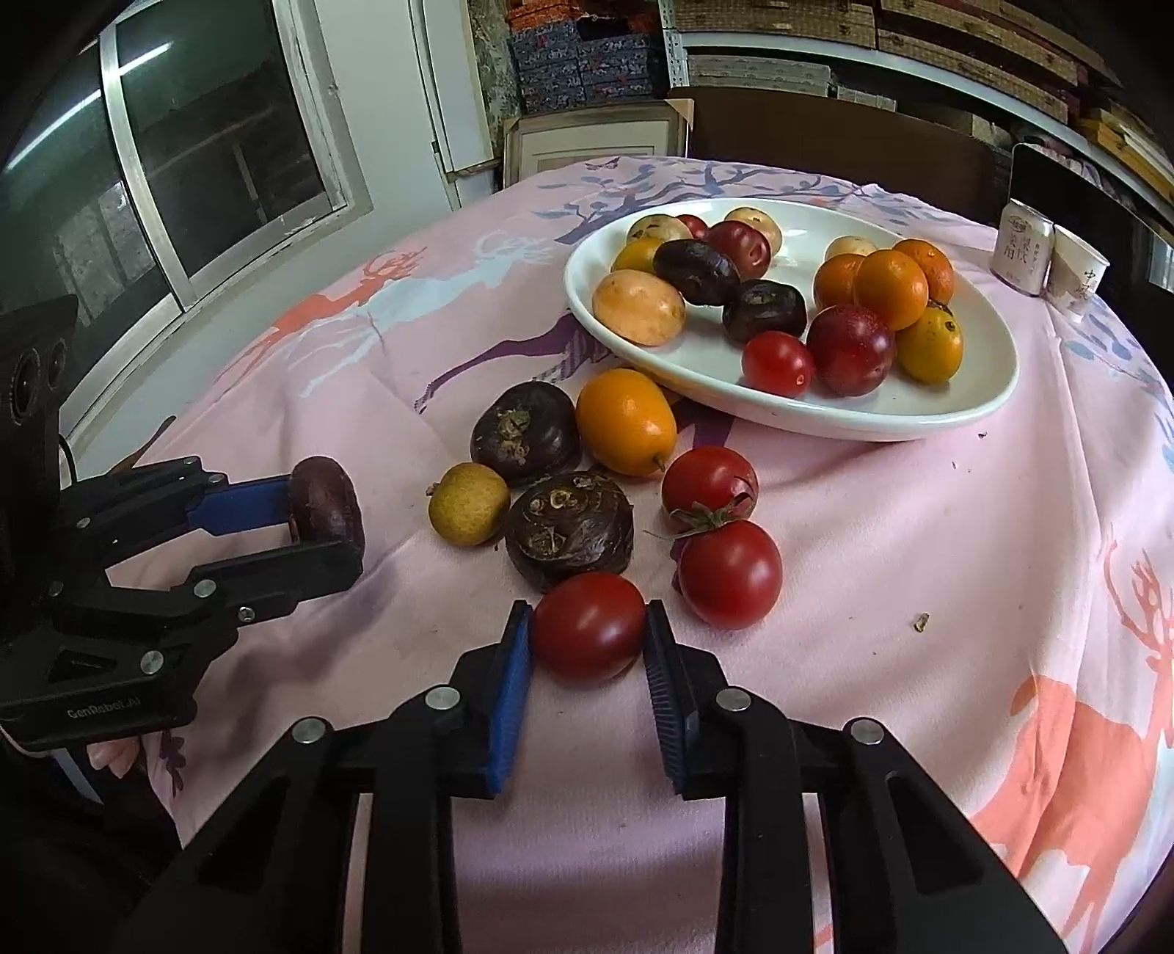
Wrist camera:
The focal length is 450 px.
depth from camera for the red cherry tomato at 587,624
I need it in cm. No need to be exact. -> I'd estimate 11 centimetres.
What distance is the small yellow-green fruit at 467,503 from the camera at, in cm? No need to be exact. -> Around 15 centimetres.
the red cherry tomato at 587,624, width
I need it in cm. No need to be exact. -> The red cherry tomato at 587,624: about 3 centimetres.
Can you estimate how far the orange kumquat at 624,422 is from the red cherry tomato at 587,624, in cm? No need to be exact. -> Around 7 centimetres, point to point.
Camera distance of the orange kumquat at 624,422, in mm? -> It's about 150 millimetres away.
